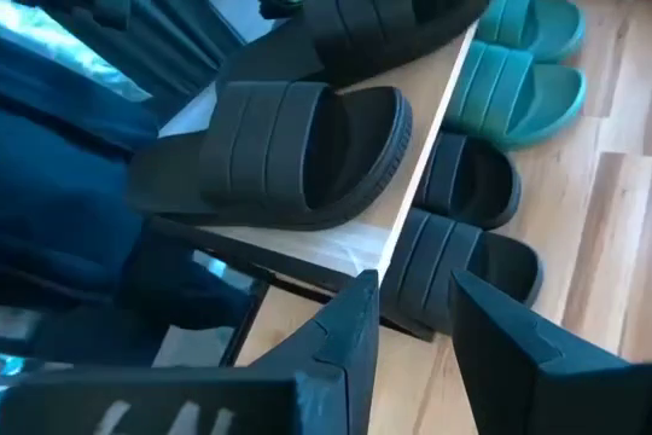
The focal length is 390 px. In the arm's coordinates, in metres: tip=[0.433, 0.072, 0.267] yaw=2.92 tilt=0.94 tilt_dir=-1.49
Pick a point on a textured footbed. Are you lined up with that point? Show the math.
Textured footbed: pixel (164, 174)
Where the gripper would land if lowered vertically: (516, 389)
Gap right in the image ≈ -0.238 m
Gap up in the image ≈ 0.155 m
Image right, in the arm's axes = (cos(yaw), sin(yaw)) = (cos(2.92), sin(2.92)) = (-0.976, 0.220)
Image up, in the arm's axes = (-sin(yaw), cos(yaw)) = (-0.220, -0.976)
Move = gap right × image right + gap up × image up = -0.238 × (-0.976, 0.220) + 0.155 × (-0.220, -0.976) = (0.198, -0.204) m
New position = tip + move = (0.433, 0.072) + (0.198, -0.204) = (0.631, -0.132) m
Distance to move = √(0.198² + (-0.204)²) = 0.284 m
Lined up (within 0.02 m)? 0.284 ≥ 0.02, so no
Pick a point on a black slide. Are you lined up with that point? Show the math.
Black slide: pixel (291, 163)
Where the gripper would land if lowered vertically: (516, 389)
Gap right in the image ≈ -0.099 m
Gap up in the image ≈ 0.116 m
Image right, in the arm's axes = (cos(yaw), sin(yaw)) = (cos(2.92), sin(2.92)) = (-0.976, 0.220)
Image up, in the arm's axes = (-sin(yaw), cos(yaw)) = (-0.220, -0.976)
Move = gap right × image right + gap up × image up = -0.099 × (-0.976, 0.220) + 0.116 × (-0.220, -0.976) = (0.071, -0.135) m
New position = tip + move = (0.433, 0.072) + (0.071, -0.135) = (0.504, -0.063) m
Distance to move = √(0.071² + (-0.135)²) = 0.153 m
Lined up (within 0.02 m)? 0.153 ≥ 0.02, so no
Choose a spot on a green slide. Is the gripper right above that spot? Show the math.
Green slide: pixel (516, 97)
Where the gripper would land if lowered vertically: (516, 389)
Gap right in the image ≈ 0.049 m
Gap up in the image ≈ 0.263 m
Image right, in the arm's axes = (cos(yaw), sin(yaw)) = (cos(2.92), sin(2.92)) = (-0.976, 0.220)
Image up, in the arm's axes = (-sin(yaw), cos(yaw)) = (-0.220, -0.976)
Move = gap right × image right + gap up × image up = 0.049 × (-0.976, 0.220) + 0.263 × (-0.220, -0.976) = (-0.106, -0.246) m
New position = tip + move = (0.433, 0.072) + (-0.106, -0.246) = (0.327, -0.174) m
Distance to move = √((-0.106)² + (-0.246)²) = 0.268 m
Lined up (within 0.02 m)? 0.268 ≥ 0.02, so no
